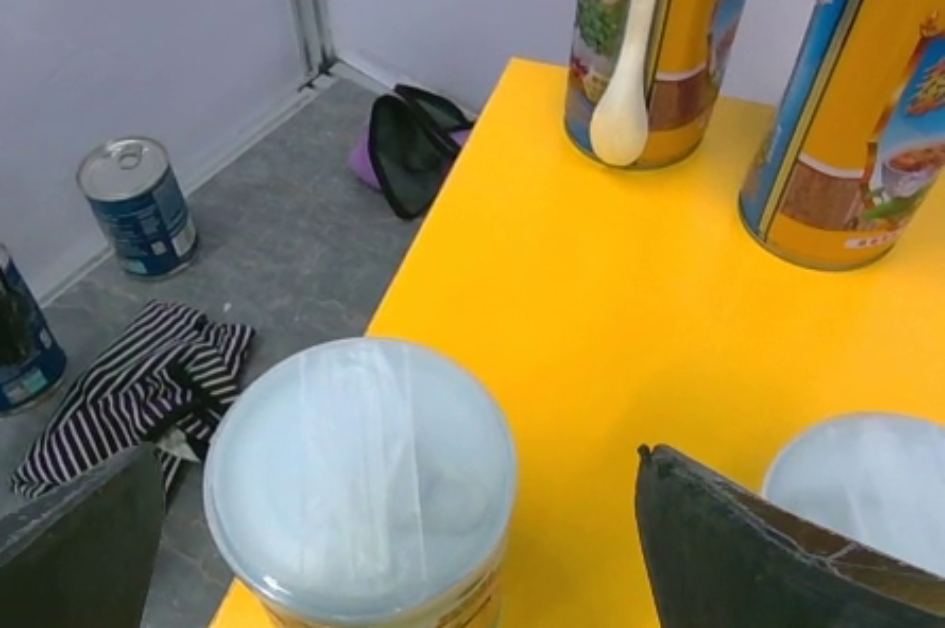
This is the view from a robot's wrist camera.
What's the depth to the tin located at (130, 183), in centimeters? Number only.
74.3

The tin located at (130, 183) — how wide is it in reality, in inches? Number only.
3.2

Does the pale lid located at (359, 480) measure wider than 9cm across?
No.

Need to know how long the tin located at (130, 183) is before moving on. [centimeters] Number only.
13.2

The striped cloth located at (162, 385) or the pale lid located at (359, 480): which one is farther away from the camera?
striped cloth

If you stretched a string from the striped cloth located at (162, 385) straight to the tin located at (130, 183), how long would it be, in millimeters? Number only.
190

